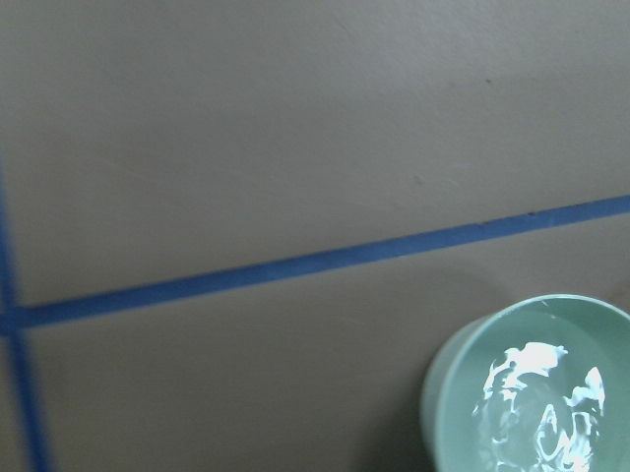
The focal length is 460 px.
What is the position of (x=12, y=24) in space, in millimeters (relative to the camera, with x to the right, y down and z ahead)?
(-142, -101, 213)

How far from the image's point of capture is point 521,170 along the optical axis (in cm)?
24.7

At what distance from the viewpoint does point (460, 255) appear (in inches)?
9.35

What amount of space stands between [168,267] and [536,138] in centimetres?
20.5

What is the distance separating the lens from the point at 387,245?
0.232 metres

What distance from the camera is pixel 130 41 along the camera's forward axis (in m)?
0.221

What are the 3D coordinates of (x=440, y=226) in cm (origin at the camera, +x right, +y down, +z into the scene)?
(6.5, -0.6, 23.7)

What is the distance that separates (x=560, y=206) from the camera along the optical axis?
249 millimetres

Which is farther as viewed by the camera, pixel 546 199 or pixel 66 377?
pixel 546 199

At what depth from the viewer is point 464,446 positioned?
217mm

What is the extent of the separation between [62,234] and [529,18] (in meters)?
0.271

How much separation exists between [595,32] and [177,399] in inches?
11.88

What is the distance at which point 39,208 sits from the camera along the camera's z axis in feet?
0.684

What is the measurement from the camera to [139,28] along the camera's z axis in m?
0.222

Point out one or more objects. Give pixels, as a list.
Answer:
- water (539, 402)

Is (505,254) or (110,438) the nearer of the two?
(110,438)

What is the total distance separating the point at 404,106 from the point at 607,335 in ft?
0.504
